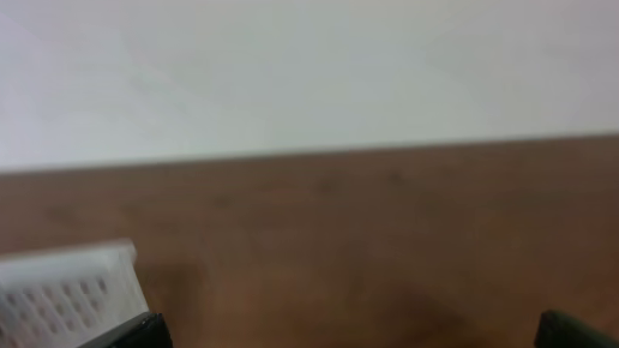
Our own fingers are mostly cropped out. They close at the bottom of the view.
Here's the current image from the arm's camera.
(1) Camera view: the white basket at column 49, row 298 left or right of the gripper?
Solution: Left
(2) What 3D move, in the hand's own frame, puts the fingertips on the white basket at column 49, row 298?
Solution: Left by 236 millimeters / down by 126 millimeters / forward by 172 millimeters
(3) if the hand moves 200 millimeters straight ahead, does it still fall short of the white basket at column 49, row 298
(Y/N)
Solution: N
